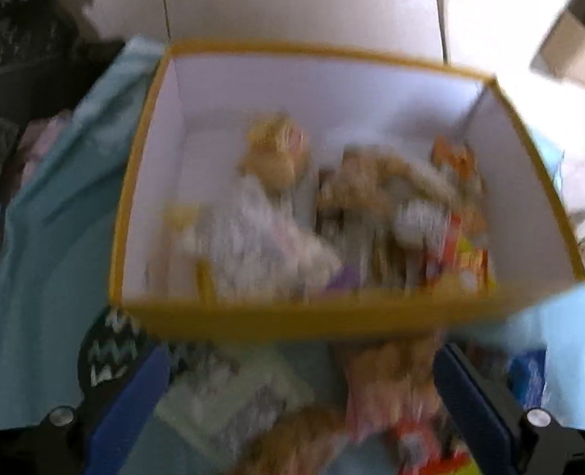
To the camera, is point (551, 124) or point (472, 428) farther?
point (551, 124)

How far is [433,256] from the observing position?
25.4 centimetres

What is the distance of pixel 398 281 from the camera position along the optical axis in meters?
0.276

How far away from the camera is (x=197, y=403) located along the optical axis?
8.97 inches

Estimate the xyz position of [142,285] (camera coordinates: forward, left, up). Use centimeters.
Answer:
(20.2, 9.5, -3.0)

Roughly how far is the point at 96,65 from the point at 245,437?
13.87 inches

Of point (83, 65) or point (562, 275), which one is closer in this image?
point (562, 275)

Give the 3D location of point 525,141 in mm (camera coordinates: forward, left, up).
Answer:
(259, -217, 92)

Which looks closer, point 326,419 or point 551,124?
point 326,419

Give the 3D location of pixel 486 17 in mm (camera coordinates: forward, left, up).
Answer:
(308, -233, 271)

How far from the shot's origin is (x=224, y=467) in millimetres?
220

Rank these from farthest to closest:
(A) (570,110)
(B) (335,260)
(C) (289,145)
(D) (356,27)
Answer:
(A) (570,110)
(D) (356,27)
(C) (289,145)
(B) (335,260)

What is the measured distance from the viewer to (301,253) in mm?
236

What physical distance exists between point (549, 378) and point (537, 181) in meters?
0.208

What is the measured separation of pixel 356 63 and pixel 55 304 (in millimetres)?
357

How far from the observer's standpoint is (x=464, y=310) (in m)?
0.204

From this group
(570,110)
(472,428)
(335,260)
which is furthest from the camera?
(570,110)

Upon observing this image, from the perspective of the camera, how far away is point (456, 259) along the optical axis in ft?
0.870

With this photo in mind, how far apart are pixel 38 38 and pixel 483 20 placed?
0.490 metres

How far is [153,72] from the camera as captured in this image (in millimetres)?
279

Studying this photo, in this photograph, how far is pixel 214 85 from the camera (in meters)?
0.304

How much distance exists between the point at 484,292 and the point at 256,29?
0.350m

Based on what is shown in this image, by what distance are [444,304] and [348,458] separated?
152 millimetres
